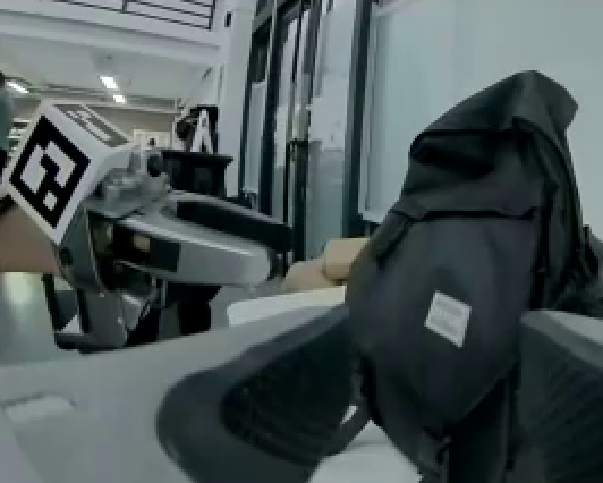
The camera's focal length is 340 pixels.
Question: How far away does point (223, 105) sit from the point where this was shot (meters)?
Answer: 3.842 m

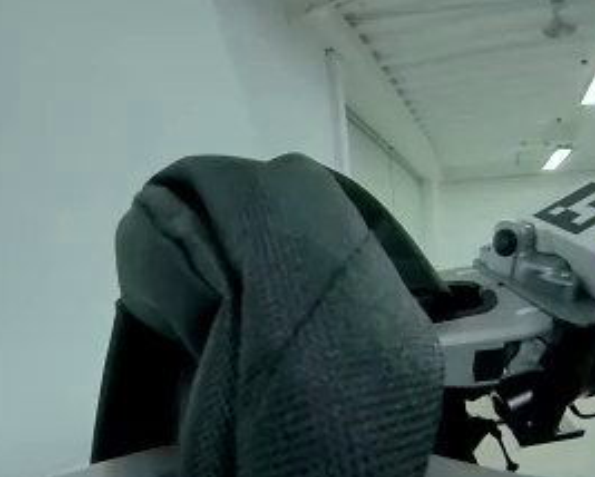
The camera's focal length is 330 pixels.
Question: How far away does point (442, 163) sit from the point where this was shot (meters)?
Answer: 5.515 m

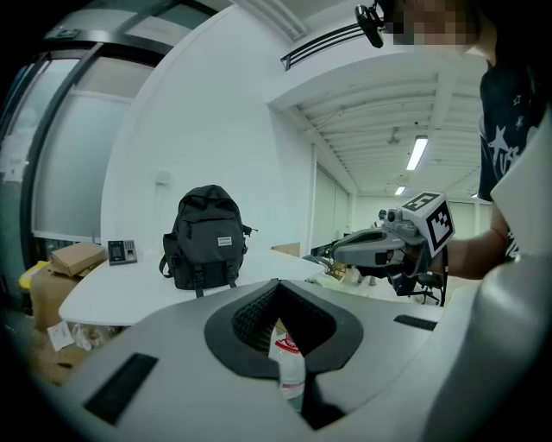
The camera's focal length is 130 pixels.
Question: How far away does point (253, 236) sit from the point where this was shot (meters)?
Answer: 1.291 m

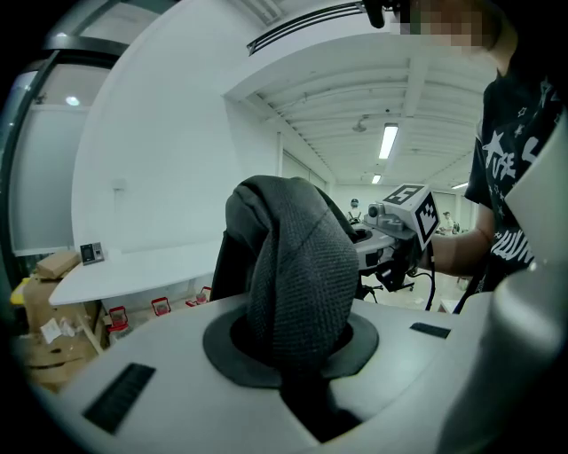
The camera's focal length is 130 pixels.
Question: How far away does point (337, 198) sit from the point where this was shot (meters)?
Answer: 5.423 m

